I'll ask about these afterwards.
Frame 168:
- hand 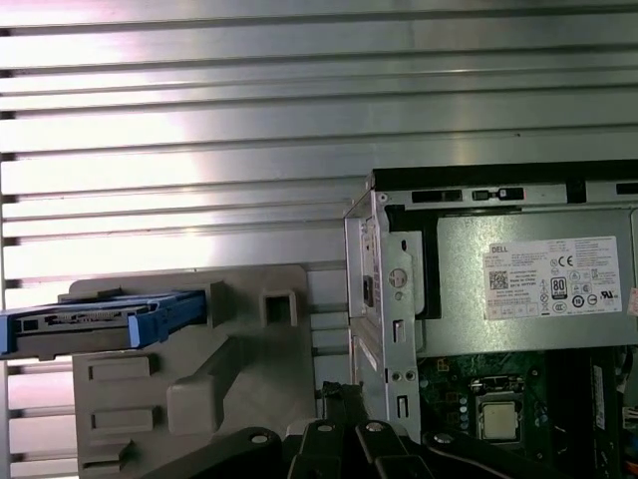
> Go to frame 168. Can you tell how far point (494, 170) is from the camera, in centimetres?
around 20.7 centimetres
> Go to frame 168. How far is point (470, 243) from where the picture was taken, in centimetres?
around 21.6 centimetres
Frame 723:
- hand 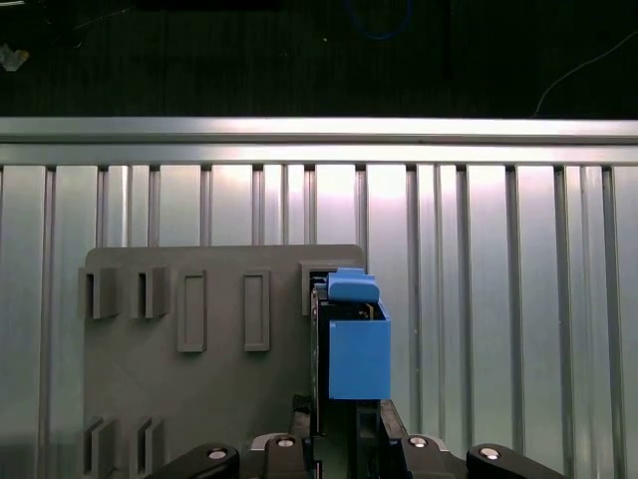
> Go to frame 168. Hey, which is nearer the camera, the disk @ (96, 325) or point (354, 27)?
the disk @ (96, 325)
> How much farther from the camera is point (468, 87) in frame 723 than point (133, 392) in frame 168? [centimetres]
82.1 centimetres
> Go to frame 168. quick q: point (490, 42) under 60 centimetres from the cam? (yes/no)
yes
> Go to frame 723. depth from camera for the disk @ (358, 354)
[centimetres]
around 12.4 centimetres
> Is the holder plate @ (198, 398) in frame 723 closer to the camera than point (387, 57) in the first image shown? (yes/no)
yes
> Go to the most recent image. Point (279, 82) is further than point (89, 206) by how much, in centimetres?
around 85.6 centimetres
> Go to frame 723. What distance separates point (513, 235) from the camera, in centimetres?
around 31.3 centimetres
